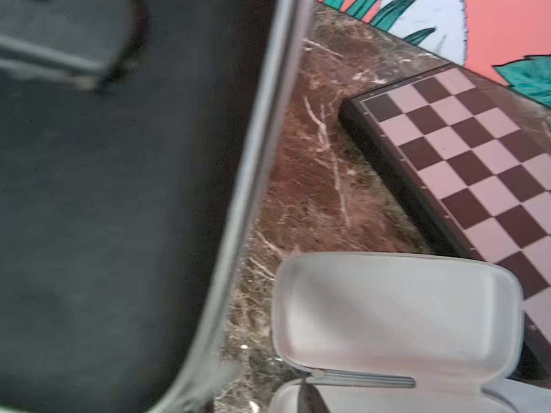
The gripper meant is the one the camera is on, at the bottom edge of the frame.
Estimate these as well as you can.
(1) The gripper needs to line up with the open sleeve near (396, 310); what side-to-side move does that take?
Solution: It comes to 0.106 m to the right.
(2) Say whether the black sleeve near (44, 230) is left of the gripper. Reply YES or NO.
Solution: YES.
(3) Determine if the end effector, advanced 0.07 m along its pointing direction, would still be short of the open sleeve near (396, 310). Reply YES or NO.
Solution: YES.
(4) In the gripper's camera frame: up or down to point at the black sleeve near (44, 230)?
Solution: Up from the camera's view.
